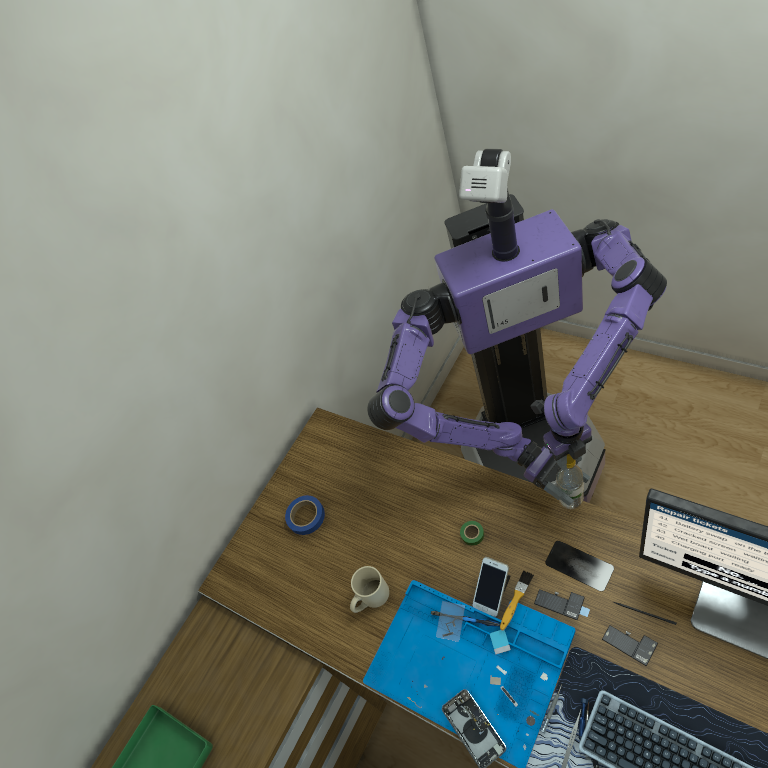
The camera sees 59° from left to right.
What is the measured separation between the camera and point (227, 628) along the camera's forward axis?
6.081 feet

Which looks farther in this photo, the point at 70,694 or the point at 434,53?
the point at 434,53

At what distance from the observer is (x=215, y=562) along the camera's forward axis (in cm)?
197.8

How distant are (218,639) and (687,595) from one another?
1.21 meters

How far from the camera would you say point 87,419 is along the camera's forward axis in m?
1.46

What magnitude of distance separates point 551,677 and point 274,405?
1.05 meters

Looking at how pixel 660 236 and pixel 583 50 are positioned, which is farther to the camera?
pixel 660 236

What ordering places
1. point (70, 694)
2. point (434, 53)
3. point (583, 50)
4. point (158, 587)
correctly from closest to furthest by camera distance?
1. point (70, 694)
2. point (158, 587)
3. point (583, 50)
4. point (434, 53)

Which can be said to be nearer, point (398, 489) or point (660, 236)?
point (398, 489)

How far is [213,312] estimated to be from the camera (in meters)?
1.69

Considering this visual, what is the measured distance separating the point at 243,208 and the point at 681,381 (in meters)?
1.94

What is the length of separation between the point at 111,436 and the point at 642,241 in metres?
1.89

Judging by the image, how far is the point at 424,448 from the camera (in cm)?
199.3

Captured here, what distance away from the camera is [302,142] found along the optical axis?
1.81m

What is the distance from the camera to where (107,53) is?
1.27m

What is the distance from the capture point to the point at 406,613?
171.8cm

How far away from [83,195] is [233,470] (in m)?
0.89

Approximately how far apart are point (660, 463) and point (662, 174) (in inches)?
42.27

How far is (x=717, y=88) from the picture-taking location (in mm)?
1854

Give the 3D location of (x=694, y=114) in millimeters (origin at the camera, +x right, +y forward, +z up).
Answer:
(898, 1944, 779)

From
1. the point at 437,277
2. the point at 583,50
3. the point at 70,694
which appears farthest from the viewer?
the point at 437,277

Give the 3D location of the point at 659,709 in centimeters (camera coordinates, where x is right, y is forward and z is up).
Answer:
(59.8, 146.0, -70.7)

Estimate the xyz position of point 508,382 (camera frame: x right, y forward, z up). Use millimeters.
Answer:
(426, 2298, 5)
